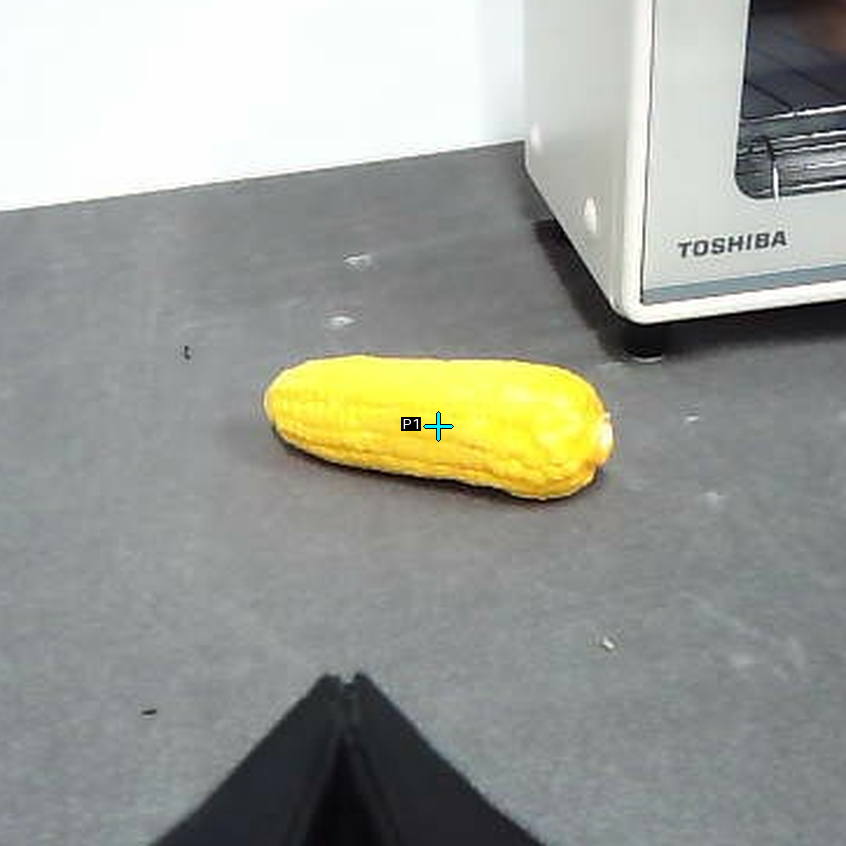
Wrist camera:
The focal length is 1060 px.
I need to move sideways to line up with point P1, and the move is 32 mm right.
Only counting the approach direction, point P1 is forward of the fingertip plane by 248 mm.
